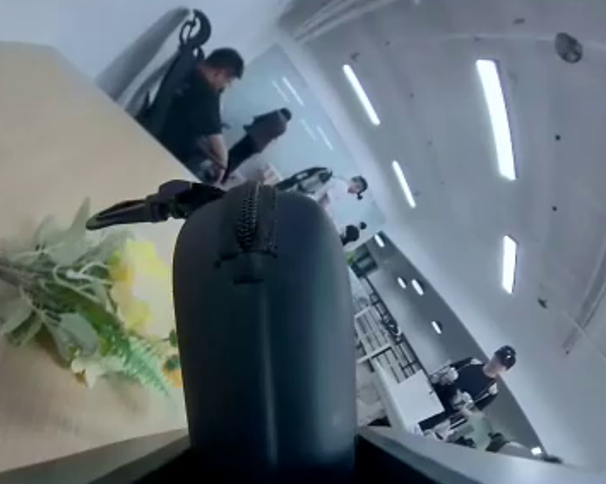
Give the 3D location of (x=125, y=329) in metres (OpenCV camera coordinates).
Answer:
(-0.128, 0.058, 0.155)

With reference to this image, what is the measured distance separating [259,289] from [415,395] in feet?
5.318

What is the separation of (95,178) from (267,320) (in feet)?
1.445

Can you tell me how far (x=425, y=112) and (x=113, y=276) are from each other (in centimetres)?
526.8

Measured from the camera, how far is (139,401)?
187 mm

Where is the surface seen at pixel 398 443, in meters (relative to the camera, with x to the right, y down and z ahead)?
(0.037, 0.072, 0.075)

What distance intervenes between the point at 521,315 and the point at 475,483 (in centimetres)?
540.7

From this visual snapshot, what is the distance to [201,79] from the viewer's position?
120.8 cm

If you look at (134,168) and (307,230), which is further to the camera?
(134,168)

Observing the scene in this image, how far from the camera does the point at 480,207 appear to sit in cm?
436.7

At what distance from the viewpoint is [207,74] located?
3.994 ft

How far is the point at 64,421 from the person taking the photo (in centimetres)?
11.6

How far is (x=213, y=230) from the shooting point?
8.0 centimetres

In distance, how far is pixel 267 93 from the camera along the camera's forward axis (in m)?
4.501

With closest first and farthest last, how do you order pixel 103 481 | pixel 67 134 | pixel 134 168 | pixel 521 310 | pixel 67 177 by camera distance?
pixel 103 481 < pixel 67 177 < pixel 67 134 < pixel 134 168 < pixel 521 310

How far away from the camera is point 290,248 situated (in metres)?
0.080

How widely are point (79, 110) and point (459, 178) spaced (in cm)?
534.3

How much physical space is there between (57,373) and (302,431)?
0.708 ft

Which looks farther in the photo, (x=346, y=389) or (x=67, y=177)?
(x=67, y=177)

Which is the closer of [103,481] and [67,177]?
[103,481]

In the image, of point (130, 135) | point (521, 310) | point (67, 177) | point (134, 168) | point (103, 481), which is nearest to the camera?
point (103, 481)

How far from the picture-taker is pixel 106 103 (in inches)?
21.87

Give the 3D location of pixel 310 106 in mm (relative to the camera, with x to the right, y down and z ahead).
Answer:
(171, -2567, 4855)
